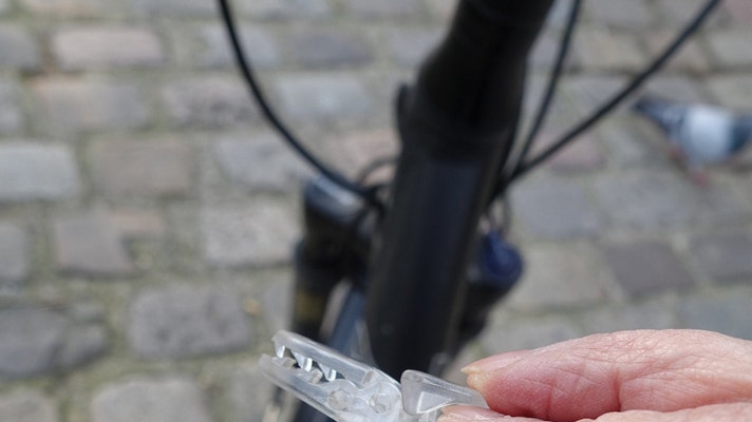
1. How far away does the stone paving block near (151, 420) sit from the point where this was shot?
1.88 m
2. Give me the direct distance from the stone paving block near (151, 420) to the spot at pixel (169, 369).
0.10 m
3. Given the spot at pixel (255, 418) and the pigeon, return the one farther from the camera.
the pigeon
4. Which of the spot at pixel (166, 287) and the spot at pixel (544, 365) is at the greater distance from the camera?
the spot at pixel (166, 287)
